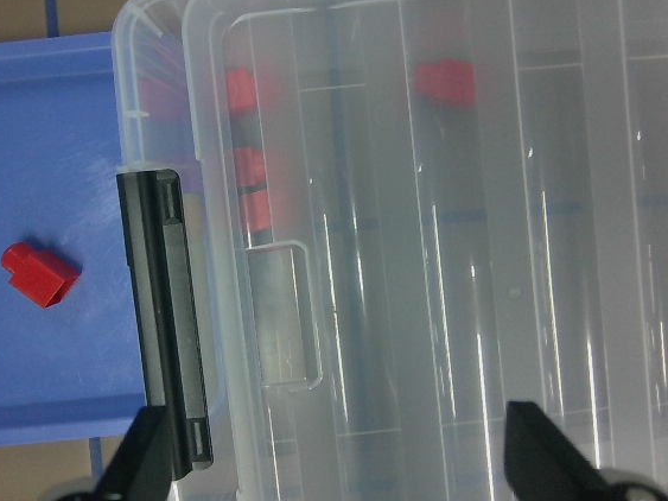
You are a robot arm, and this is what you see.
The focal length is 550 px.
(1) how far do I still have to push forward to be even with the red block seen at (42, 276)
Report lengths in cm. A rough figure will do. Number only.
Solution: 29
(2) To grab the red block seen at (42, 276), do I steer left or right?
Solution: left
